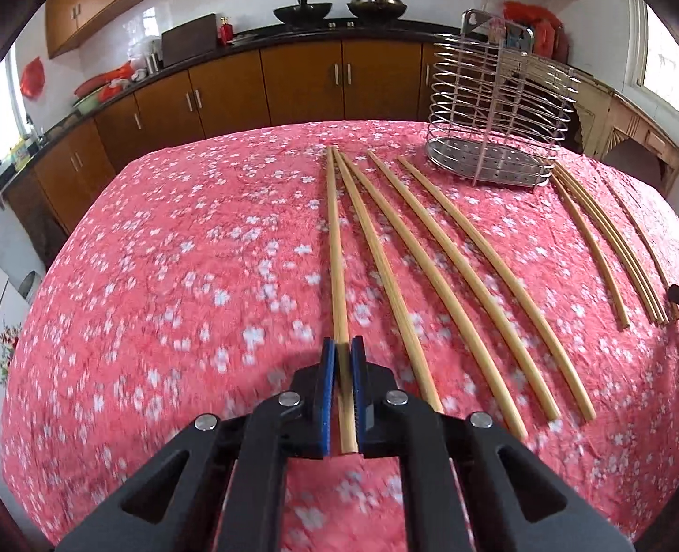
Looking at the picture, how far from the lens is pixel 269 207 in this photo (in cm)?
19.9

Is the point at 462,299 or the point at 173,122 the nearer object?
the point at 462,299

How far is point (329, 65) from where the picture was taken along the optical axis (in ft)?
3.144

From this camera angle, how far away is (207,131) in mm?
1158

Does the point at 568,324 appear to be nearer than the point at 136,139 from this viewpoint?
Yes

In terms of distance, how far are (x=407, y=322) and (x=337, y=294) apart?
0.040 meters

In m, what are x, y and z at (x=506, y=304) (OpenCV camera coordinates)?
(0.097, 0.016, 0.137)

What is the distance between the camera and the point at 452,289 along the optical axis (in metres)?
0.146

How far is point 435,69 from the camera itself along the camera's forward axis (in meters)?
0.954

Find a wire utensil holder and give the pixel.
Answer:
(495, 119)

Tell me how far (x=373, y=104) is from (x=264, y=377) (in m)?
1.348

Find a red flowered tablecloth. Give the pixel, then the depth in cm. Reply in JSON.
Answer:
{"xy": [168, 264], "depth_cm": 16.8}

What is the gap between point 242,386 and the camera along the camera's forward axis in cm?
11.6

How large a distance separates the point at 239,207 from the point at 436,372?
18.3cm

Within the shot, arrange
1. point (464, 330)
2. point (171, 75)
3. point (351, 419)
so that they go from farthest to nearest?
point (171, 75) > point (464, 330) > point (351, 419)

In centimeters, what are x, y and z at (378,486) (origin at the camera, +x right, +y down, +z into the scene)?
(1.6, 8.6, 8.6)

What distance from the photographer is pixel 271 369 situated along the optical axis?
0.122m

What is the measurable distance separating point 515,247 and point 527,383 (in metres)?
0.099

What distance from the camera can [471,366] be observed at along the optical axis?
11.7 cm
